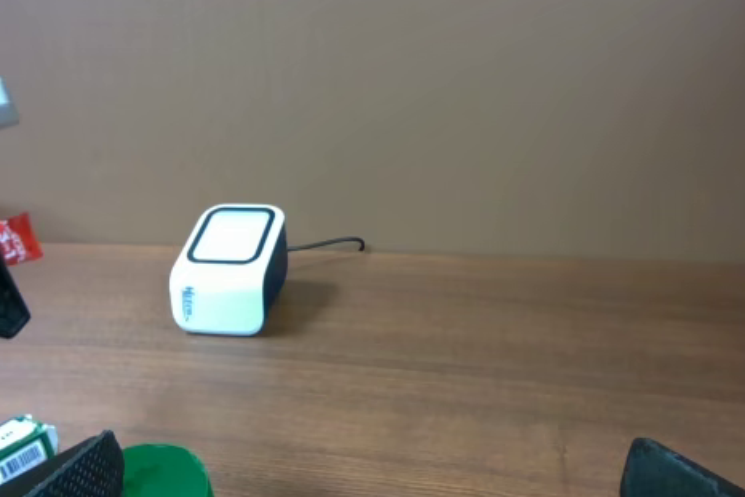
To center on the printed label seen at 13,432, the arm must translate left.
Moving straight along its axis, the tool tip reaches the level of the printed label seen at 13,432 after 0.184 metres.
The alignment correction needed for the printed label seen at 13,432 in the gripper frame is 0.231 metres left and 0.159 metres down.
